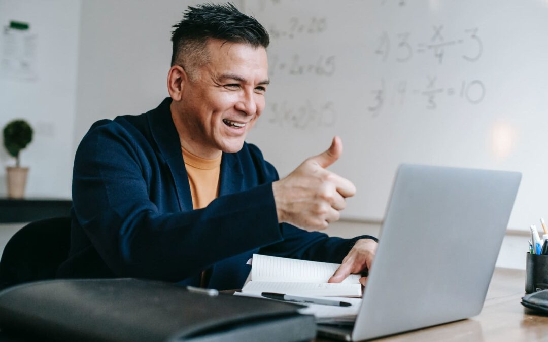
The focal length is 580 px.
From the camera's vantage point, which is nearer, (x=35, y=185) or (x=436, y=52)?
(x=436, y=52)

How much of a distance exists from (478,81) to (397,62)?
34cm

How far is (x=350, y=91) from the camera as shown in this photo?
245 cm

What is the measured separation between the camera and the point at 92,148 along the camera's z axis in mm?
1146

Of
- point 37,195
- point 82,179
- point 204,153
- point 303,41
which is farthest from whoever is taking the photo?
point 37,195

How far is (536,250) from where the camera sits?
3.95ft

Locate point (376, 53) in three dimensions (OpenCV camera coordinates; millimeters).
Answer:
(425, -487, 2393)

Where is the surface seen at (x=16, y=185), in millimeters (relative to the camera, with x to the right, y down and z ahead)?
(-1286, 71, 2887)

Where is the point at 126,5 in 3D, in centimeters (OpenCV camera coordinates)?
(-81, -91, 319)

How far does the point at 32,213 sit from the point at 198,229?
2159mm

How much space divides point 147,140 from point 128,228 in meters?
0.43

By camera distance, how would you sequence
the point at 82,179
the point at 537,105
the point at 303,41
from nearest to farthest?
the point at 82,179 < the point at 537,105 < the point at 303,41

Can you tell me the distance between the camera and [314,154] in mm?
2566

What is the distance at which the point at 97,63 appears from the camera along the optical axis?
10.6 ft

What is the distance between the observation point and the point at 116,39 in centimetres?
320

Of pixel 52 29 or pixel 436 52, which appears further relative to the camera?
pixel 52 29

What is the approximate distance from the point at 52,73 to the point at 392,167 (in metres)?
1.96

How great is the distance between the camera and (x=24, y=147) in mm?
2934

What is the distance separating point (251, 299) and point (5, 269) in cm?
74

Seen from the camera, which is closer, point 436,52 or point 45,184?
point 436,52

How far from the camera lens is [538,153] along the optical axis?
2029mm

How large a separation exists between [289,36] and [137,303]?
2.18m

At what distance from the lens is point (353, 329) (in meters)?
0.67
